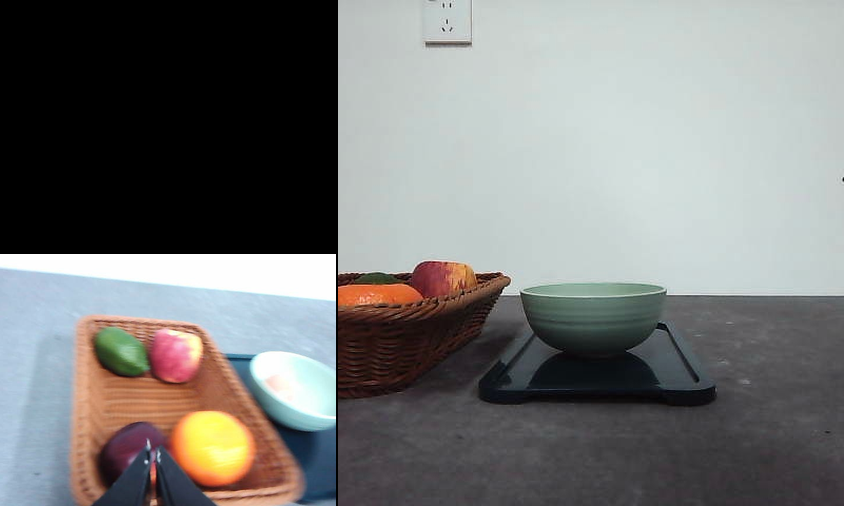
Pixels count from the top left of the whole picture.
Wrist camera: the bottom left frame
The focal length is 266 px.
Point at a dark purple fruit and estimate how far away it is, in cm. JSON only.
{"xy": [128, 446], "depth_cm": 22.4}
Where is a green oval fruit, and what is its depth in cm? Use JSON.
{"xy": [122, 352], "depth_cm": 35.0}
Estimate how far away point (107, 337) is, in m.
0.355
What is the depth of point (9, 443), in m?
0.286
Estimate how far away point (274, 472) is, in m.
0.249
